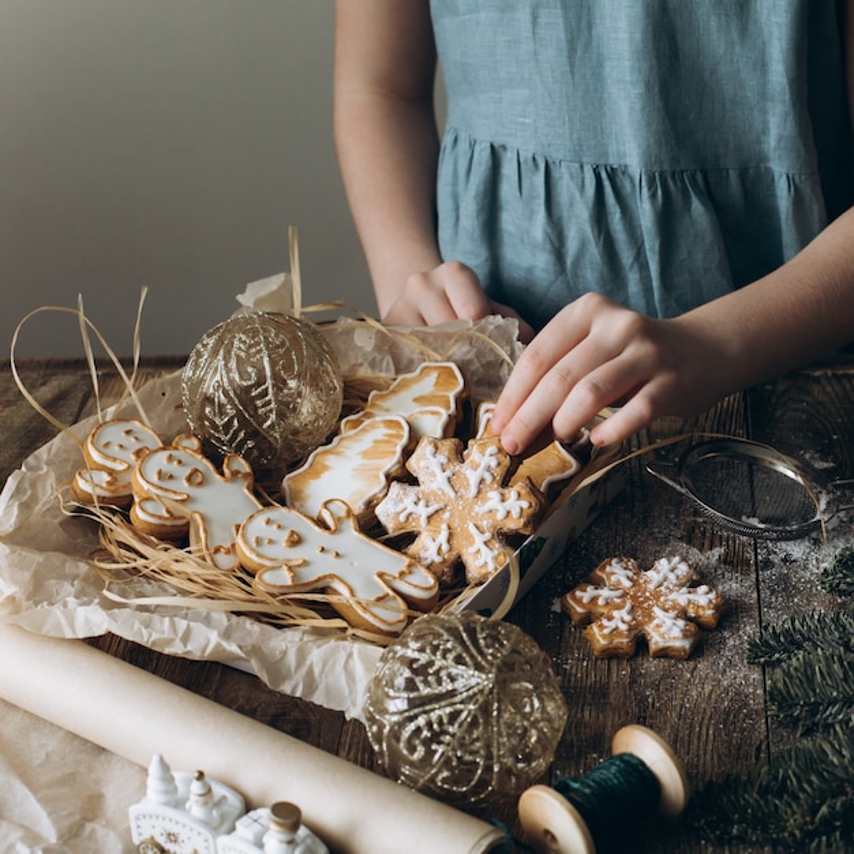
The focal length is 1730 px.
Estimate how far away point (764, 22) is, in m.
0.976
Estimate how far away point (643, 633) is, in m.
0.779
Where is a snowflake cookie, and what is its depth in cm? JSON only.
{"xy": [460, 508], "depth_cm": 82.8}
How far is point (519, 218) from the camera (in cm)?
106.9
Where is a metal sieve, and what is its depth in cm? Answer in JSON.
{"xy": [752, 487], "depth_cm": 87.7}
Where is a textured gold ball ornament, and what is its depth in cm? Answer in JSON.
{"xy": [464, 710], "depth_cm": 69.3}
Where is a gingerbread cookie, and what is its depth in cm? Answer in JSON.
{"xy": [336, 566], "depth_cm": 80.2}
